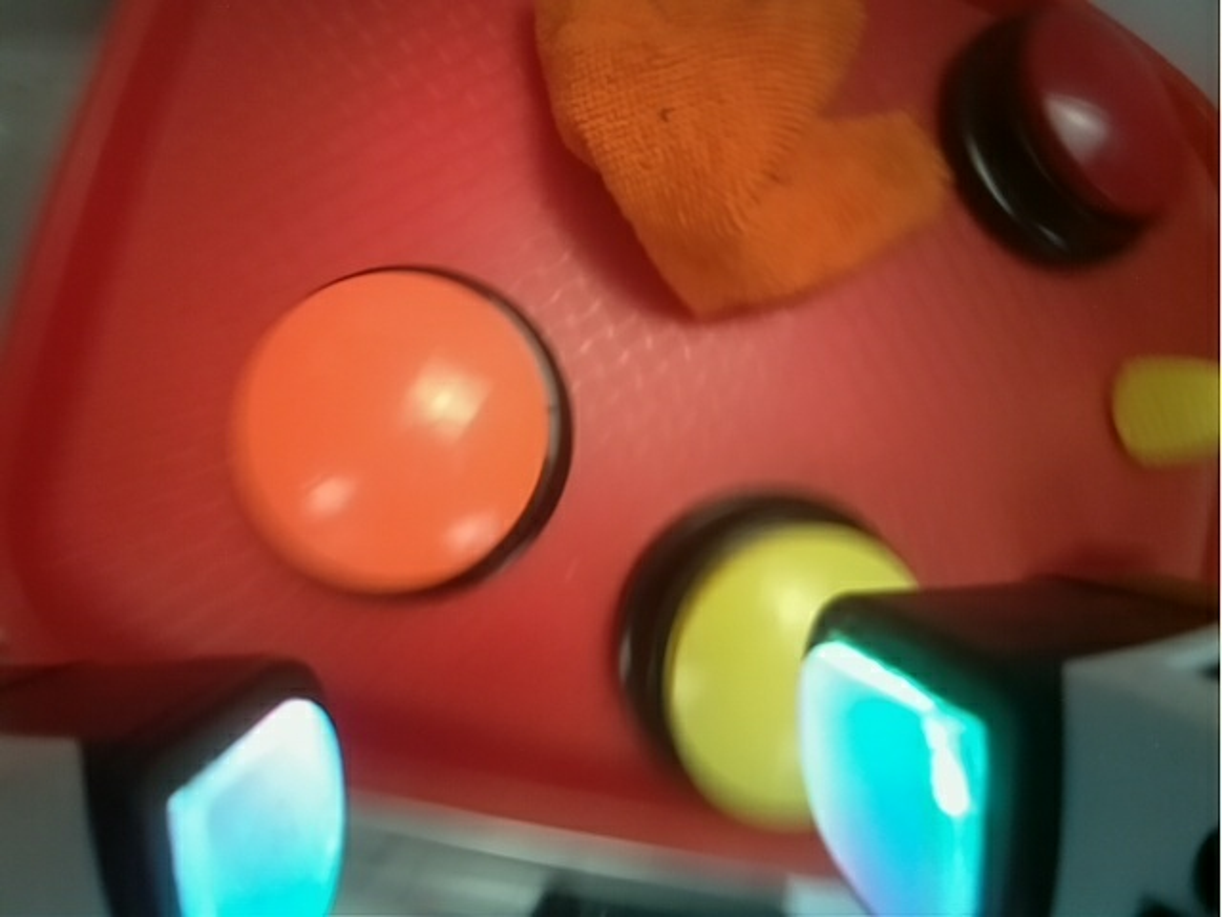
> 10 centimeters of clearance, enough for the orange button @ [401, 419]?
Yes.
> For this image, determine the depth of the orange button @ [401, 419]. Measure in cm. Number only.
13.6
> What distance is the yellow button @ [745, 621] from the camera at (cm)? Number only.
14.6
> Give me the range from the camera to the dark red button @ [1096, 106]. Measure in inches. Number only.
6.5
